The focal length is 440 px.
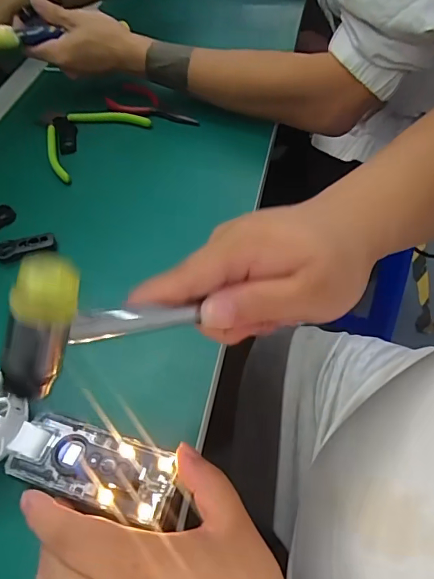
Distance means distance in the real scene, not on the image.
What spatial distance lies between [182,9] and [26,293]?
737 millimetres

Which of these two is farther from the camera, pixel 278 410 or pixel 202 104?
pixel 278 410

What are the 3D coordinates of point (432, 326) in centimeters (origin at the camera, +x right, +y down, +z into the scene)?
(55.2, 9.4, 113.5)

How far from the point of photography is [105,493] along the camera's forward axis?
26.5cm

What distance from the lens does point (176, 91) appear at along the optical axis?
0.527m

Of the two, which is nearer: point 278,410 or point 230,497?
point 230,497

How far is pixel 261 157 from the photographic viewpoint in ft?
1.646

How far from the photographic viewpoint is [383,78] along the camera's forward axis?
1.437ft

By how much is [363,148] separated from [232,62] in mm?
257

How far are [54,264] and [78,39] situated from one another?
17.82 inches

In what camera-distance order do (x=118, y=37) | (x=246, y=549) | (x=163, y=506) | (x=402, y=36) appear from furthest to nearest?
(x=118, y=37), (x=402, y=36), (x=163, y=506), (x=246, y=549)

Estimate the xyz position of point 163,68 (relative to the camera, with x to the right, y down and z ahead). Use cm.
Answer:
(-6.1, -25.2, 50.4)

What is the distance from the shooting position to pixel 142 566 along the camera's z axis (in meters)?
0.209

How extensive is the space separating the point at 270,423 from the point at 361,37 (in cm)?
46.8

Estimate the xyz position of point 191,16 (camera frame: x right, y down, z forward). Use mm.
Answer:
(-42, -451, 731)

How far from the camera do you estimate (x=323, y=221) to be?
0.793ft

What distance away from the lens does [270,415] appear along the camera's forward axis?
24.00 inches

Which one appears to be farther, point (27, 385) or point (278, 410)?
point (278, 410)

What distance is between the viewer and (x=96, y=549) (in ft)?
0.698

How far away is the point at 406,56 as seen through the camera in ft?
1.372

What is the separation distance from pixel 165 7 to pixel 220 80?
348mm

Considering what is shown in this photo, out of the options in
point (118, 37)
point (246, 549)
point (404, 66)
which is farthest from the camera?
point (118, 37)
